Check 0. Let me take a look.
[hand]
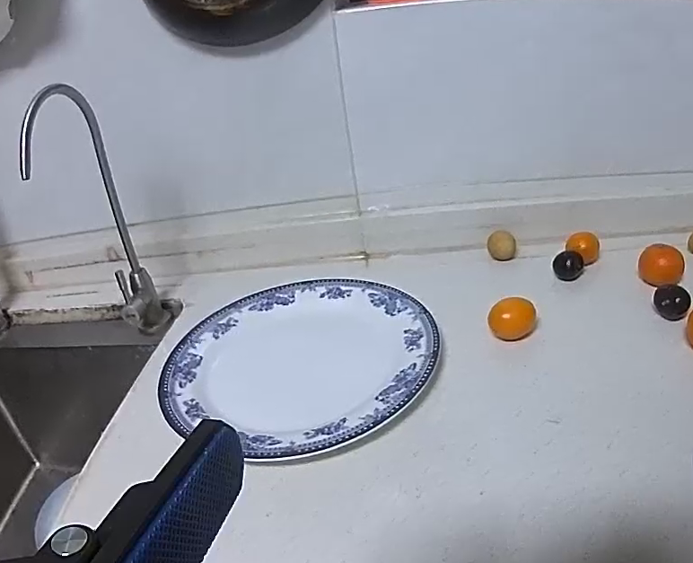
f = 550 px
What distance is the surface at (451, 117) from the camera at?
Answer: I'd estimate 49.9 centimeters.
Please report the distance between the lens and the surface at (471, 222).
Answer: Approximately 53.3 centimeters.
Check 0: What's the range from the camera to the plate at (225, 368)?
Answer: I'd say 42.9 centimeters.
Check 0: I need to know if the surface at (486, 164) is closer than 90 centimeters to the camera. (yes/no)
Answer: yes
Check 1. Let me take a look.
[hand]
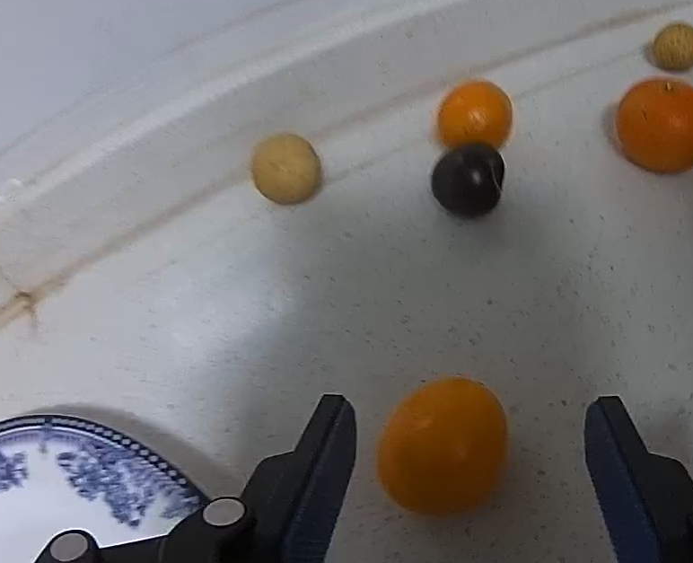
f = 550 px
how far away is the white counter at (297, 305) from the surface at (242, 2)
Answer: Looks like 12.2 centimeters.
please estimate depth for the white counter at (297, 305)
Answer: 19.3 centimeters.
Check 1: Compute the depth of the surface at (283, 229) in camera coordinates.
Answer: It's about 21.7 centimeters away.
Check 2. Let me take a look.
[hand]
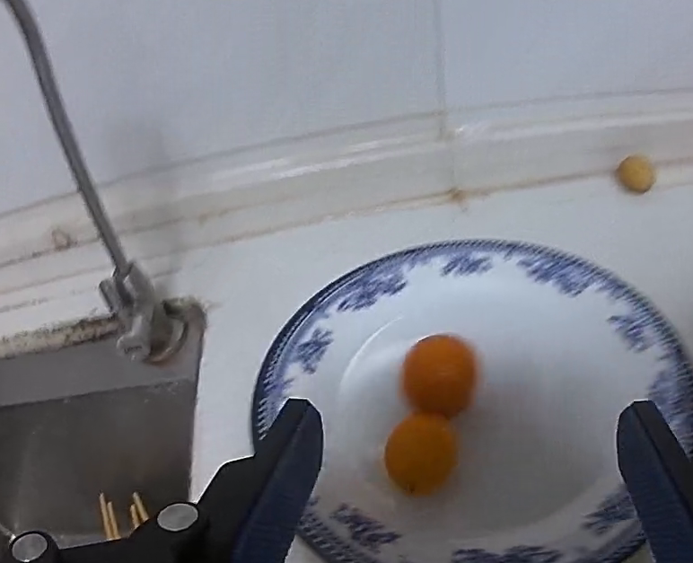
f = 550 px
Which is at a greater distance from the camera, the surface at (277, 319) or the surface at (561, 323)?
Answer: The surface at (277, 319) is deeper.
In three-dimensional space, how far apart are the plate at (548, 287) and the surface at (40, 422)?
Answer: Roughly 33.9 centimeters.
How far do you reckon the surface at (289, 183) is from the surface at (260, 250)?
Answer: They're about 5.0 centimeters apart.
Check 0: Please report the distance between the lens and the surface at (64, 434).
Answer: Approximately 62.0 centimeters.
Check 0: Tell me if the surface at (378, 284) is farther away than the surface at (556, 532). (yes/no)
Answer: yes
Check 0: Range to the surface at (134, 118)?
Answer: Looks like 54.8 centimeters.
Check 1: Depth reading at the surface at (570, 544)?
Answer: 12.5 centimeters, roughly.
